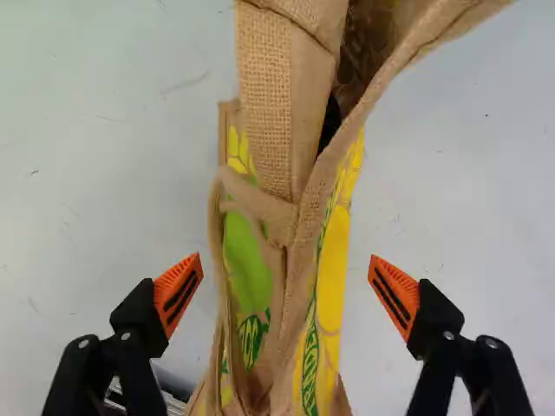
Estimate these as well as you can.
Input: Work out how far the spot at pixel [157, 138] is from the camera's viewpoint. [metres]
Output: 0.350 metres
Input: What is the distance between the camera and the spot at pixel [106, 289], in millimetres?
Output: 422 millimetres
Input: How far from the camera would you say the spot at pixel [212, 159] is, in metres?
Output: 0.361 metres
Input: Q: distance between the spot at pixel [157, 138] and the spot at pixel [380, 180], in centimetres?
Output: 39.7 centimetres
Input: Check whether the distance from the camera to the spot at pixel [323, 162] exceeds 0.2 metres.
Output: nope
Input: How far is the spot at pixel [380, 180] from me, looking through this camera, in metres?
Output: 0.382 metres
